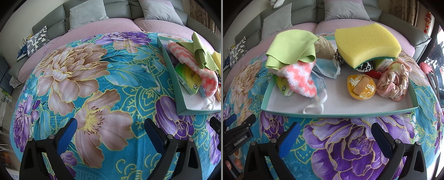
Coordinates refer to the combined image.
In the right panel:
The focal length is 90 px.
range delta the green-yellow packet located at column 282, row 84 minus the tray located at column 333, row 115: 2.9 centimetres
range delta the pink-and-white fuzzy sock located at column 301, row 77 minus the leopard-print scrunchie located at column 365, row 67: -3.1 centimetres
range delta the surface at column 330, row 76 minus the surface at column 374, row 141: 4.9 centimetres
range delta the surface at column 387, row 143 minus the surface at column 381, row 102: -7.6 centimetres
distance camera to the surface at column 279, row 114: 12.1 centimetres
